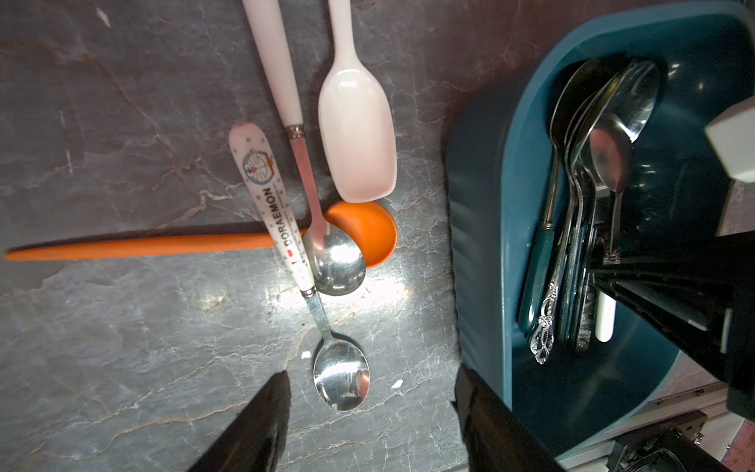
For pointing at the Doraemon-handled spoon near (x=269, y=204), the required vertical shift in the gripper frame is up.
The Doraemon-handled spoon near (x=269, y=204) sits 83 mm from the gripper's fingertips.
